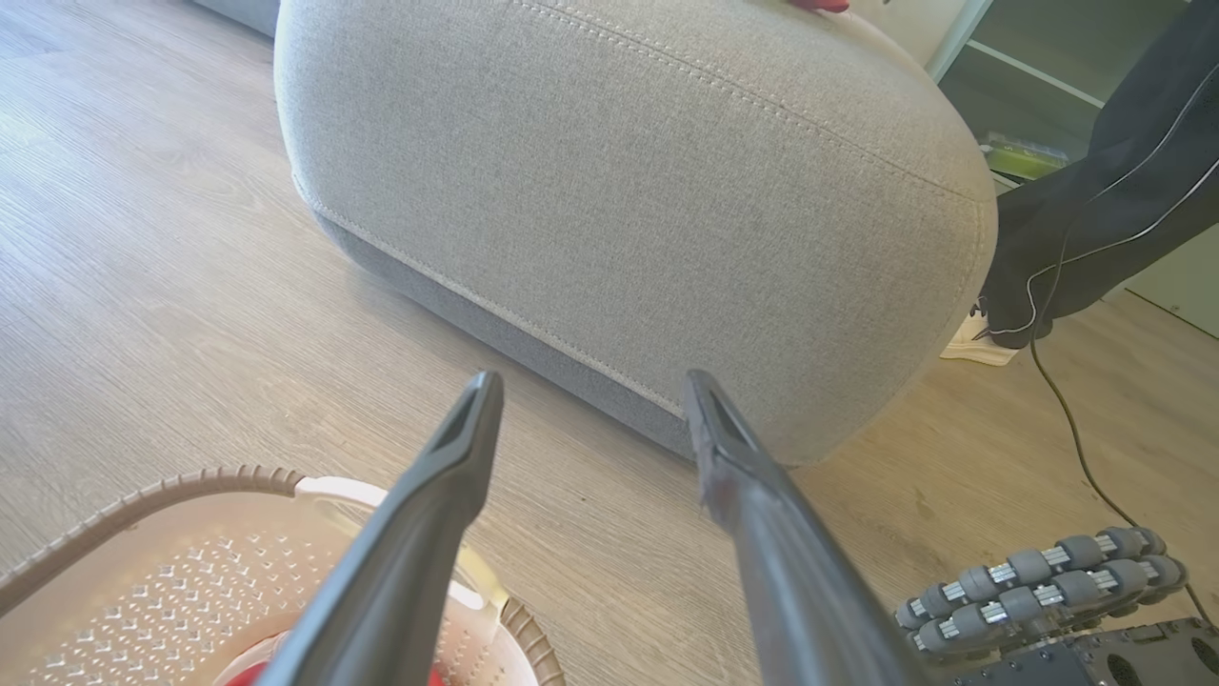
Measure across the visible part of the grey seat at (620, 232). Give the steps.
True span: about 53.2 cm
Edge pixels: (327, 232), (993, 232)
Span in pixels = 993 - 327 = 666 px
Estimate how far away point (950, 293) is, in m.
0.28
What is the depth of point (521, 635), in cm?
20.2
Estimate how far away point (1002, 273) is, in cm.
74.4
